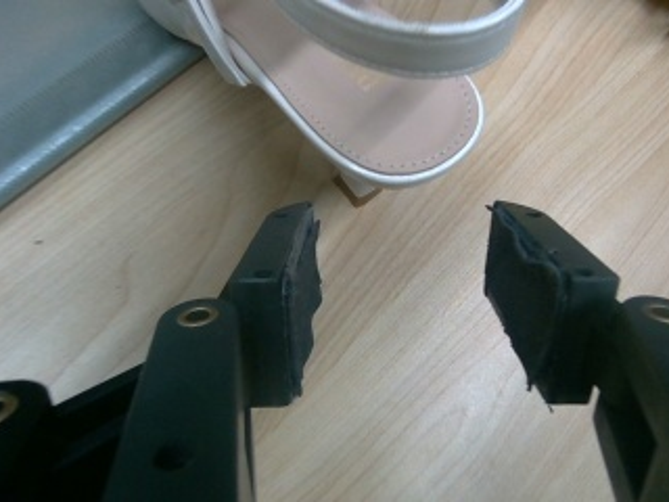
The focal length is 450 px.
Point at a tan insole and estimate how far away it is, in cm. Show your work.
Location: (398, 122)
Opposite edges: (250, 57), (466, 143)
Size in the image = √((466 - 250)² + (143 - 57)²) = 232 px
Real size ≈ 6.7 cm
Depth = focal length · real size / size in the image = 450 · 6.7 / 232 = 13.0 cm
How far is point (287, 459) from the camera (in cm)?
16.1
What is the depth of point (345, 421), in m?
0.17
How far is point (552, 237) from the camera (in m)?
0.09
